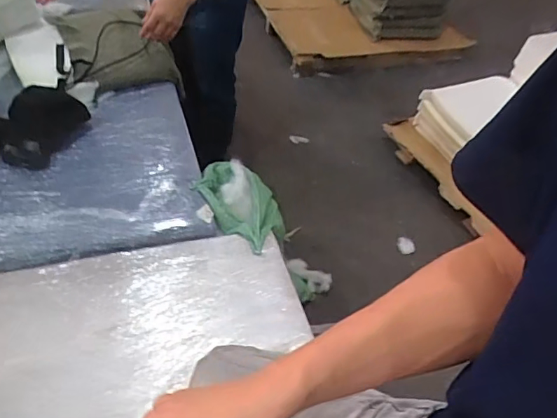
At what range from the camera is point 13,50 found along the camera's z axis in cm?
136.3

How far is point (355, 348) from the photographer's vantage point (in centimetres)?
38.5

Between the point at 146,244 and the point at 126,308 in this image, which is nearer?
the point at 126,308

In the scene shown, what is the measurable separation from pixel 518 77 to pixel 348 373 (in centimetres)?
221.2

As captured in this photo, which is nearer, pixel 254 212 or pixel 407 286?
pixel 407 286

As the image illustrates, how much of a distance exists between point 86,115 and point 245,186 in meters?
0.472

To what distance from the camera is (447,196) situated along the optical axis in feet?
6.801

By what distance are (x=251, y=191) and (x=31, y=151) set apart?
1.817ft

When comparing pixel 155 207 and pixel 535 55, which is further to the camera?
pixel 535 55

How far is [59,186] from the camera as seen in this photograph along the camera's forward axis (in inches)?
43.09

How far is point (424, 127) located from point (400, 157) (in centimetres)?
17.1

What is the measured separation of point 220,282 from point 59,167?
502mm

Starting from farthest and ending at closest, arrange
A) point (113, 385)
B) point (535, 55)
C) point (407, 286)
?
point (535, 55) → point (113, 385) → point (407, 286)

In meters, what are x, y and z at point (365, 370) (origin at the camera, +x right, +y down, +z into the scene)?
(0.068, 0.128, 0.389)

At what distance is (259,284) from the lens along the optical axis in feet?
3.301

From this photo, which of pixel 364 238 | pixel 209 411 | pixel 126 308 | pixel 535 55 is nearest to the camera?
pixel 209 411

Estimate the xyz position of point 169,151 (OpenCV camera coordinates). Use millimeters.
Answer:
(-277, -146, 1217)

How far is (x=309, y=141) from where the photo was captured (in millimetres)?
2370

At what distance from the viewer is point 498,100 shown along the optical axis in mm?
2375

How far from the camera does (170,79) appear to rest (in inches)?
58.81

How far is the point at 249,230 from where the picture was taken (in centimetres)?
109.4

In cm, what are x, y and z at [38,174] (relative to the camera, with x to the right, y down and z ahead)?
(-57.1, -8.3, 111.4)

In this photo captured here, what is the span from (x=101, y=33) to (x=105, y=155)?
576 mm
